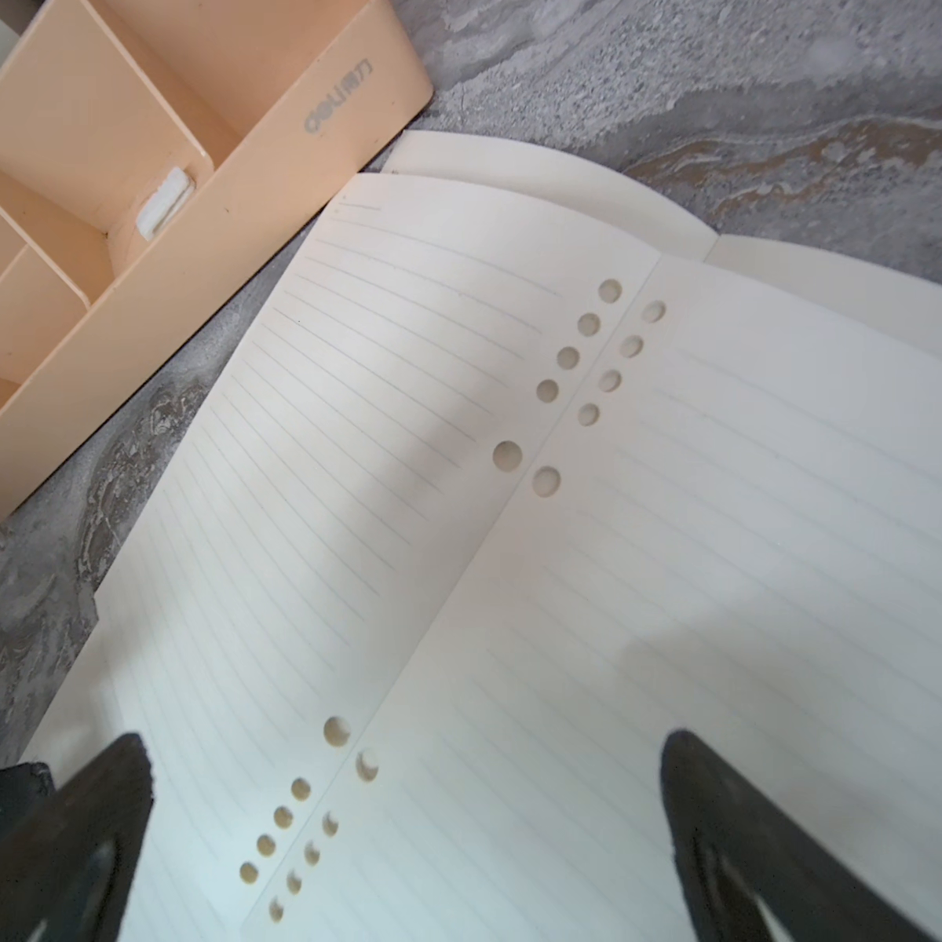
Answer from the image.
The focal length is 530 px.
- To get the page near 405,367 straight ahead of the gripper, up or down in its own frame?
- Move the gripper up.
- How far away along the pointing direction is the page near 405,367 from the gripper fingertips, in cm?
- Around 11.1 centimetres forward.
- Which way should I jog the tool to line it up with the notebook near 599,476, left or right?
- The answer is right.
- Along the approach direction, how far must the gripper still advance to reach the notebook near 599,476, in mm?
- 68 millimetres in the pointing direction.
